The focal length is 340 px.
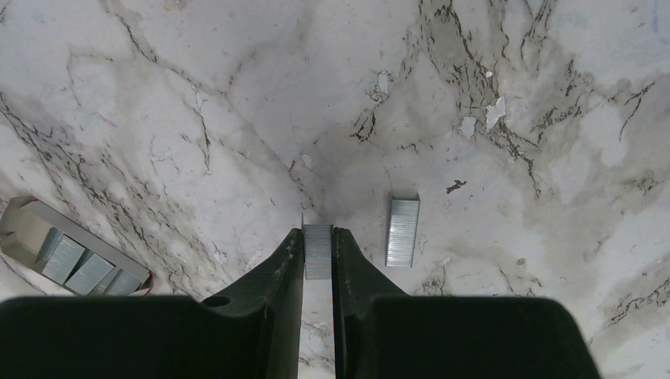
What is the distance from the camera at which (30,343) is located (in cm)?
3.1

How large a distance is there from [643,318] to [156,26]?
260 millimetres

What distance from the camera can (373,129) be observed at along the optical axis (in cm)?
13.9

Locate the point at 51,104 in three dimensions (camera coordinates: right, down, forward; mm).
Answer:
(-125, -39, 148)

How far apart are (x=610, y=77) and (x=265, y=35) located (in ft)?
0.413

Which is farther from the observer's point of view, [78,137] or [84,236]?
[84,236]

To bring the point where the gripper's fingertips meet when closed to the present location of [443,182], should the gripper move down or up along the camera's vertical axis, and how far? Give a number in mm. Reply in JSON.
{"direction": "up", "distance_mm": 23}

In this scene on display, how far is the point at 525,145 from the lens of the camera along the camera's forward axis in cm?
13.6

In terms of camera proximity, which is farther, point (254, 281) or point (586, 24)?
point (586, 24)

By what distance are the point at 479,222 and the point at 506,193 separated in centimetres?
1.7

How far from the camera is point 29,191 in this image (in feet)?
0.562

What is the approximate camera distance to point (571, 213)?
0.484 ft

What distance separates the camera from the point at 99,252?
0.176m

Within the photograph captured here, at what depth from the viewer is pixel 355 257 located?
0.350ft

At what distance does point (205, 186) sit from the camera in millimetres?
159

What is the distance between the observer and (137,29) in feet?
0.426

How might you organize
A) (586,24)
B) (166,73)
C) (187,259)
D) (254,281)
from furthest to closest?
(187,259) → (166,73) → (586,24) → (254,281)

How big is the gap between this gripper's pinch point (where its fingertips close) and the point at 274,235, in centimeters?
3.1

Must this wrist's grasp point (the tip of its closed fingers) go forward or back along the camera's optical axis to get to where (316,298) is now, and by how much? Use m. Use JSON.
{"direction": "forward", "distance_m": 0.037}

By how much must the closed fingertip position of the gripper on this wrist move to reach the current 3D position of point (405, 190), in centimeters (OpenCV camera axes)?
(3.7, -2.0, 0.1)

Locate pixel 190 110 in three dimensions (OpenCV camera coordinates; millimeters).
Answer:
(-62, -35, 143)

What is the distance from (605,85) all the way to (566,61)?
0.018 m

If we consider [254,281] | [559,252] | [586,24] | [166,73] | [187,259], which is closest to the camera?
[254,281]

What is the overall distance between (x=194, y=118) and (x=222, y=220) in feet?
0.167

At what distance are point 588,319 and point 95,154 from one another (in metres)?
0.256

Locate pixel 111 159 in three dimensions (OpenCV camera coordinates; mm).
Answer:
(-106, -16, 158)

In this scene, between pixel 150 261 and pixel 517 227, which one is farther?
pixel 150 261
